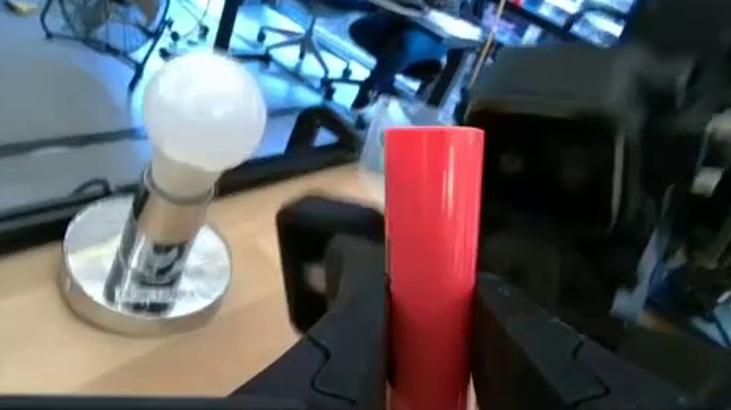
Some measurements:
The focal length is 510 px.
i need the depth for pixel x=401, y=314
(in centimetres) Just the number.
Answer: 9
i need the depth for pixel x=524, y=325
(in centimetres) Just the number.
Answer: 8
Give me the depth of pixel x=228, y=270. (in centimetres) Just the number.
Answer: 33
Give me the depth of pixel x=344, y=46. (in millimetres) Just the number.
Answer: 3358
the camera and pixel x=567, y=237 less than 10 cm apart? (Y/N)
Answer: N
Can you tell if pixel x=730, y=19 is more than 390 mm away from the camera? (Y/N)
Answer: N
